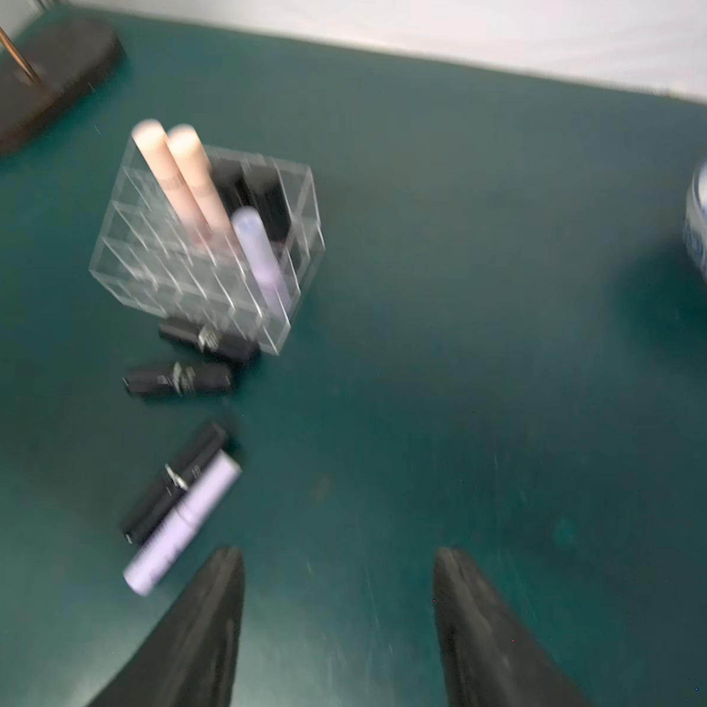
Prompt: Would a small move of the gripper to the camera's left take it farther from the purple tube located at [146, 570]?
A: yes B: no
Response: B

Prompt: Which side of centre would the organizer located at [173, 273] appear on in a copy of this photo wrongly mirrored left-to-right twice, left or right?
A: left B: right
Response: A

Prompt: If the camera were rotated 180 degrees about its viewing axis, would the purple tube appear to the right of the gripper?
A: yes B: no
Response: A

